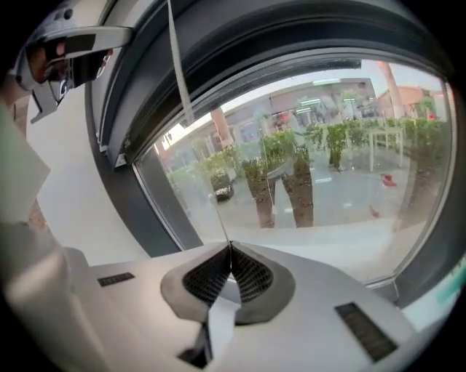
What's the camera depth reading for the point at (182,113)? approx. 15.9 cm
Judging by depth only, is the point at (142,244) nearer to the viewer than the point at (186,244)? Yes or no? yes
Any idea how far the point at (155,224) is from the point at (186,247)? approx. 17.5 cm
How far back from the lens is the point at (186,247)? approx. 44.5 cm
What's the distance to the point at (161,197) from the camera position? approx. 38.6 cm
